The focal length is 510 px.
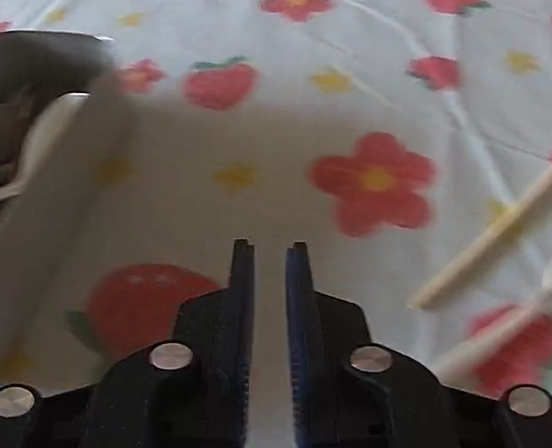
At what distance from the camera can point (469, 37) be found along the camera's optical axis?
0.329 m

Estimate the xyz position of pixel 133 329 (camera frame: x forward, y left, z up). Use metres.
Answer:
(0.235, 0.068, -0.052)

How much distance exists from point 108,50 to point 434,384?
10.36 inches

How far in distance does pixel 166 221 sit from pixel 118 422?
0.669 feet

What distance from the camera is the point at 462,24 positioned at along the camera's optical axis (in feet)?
1.110

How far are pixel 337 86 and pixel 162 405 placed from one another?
26.9 cm

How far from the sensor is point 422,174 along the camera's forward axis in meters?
0.269

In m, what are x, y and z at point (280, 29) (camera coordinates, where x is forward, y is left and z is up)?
(0.350, -0.004, 0.140)

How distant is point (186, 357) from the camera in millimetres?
85

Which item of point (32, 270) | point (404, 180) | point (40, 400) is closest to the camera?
point (40, 400)

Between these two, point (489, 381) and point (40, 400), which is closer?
point (40, 400)

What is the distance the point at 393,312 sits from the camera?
229 millimetres

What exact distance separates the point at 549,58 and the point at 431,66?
0.092m

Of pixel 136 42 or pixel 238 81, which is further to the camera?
pixel 136 42

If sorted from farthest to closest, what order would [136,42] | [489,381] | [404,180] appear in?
[136,42] → [404,180] → [489,381]

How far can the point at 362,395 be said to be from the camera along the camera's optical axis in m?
0.081

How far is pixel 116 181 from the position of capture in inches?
11.24

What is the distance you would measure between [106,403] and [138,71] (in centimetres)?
30.7

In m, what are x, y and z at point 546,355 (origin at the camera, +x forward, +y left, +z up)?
(0.206, -0.123, -0.065)

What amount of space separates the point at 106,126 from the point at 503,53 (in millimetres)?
269

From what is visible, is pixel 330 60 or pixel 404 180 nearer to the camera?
pixel 404 180

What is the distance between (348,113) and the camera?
299 mm

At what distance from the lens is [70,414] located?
0.078 m
